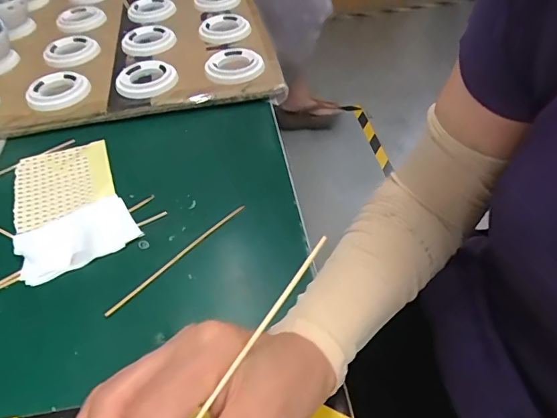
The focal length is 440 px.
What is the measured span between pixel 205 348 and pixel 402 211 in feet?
0.657

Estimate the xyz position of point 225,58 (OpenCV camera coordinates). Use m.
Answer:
(-0.066, -0.189, 0.553)

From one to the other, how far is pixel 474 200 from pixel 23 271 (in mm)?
361

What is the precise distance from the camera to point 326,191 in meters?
2.027

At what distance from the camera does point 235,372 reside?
0.187 m

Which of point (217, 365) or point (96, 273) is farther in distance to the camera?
point (96, 273)

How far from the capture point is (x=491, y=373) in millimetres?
347

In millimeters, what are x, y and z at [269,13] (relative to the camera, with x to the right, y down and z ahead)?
(-25, -544, 1227)

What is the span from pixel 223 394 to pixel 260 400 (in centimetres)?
1.6

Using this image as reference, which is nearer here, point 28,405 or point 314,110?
point 28,405

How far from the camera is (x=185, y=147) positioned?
0.547 metres

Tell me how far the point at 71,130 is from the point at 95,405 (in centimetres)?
40.5

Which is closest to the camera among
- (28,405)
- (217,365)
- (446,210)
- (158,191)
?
(217,365)

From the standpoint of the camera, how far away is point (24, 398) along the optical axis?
0.935 ft

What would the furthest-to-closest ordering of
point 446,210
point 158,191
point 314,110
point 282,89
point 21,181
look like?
point 314,110, point 158,191, point 282,89, point 21,181, point 446,210

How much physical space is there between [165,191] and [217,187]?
9.7 centimetres

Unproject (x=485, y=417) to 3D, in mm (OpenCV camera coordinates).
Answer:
(153, 154, 325)

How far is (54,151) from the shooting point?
47.2 cm

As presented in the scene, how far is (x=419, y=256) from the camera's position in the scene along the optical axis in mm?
321

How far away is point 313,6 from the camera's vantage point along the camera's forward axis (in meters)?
1.419

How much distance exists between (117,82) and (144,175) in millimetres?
115

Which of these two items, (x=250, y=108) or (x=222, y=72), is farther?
(x=250, y=108)

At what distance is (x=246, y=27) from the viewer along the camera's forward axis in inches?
24.80
